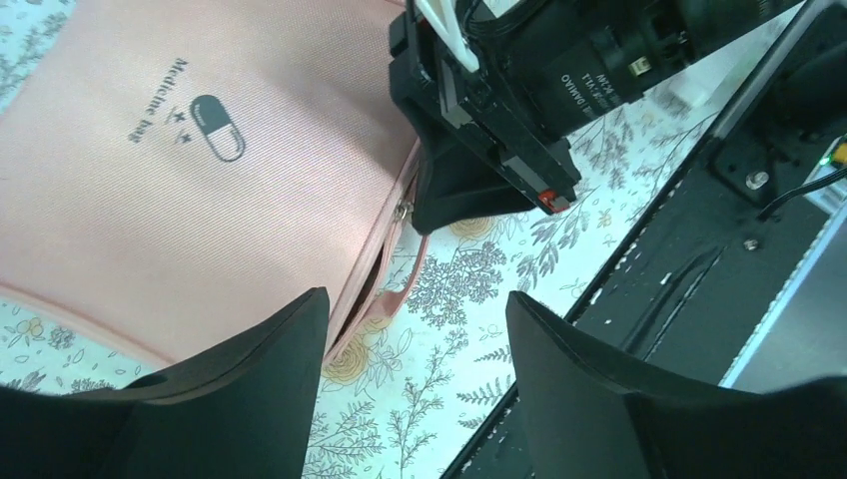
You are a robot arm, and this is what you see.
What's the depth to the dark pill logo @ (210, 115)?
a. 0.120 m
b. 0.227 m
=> b
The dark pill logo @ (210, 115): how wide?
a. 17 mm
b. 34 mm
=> a
